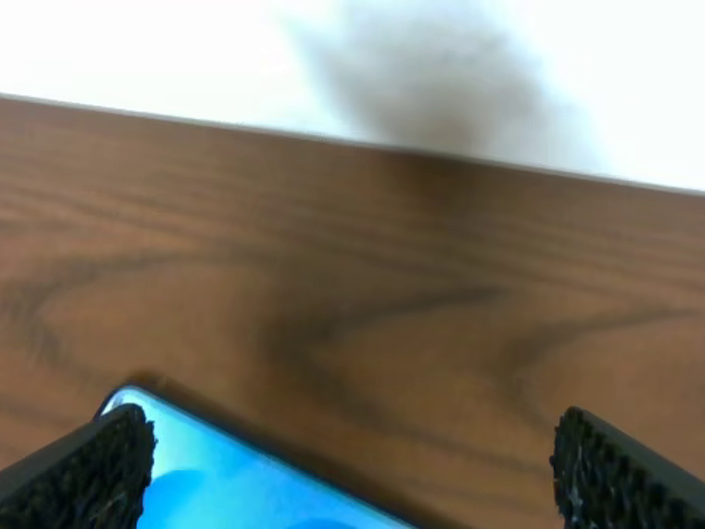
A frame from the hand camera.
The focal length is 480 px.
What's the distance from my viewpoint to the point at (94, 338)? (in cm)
19.1 centimeters
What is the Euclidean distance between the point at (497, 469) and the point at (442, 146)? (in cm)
14.2 centimeters
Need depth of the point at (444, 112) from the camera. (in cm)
20.2 centimeters
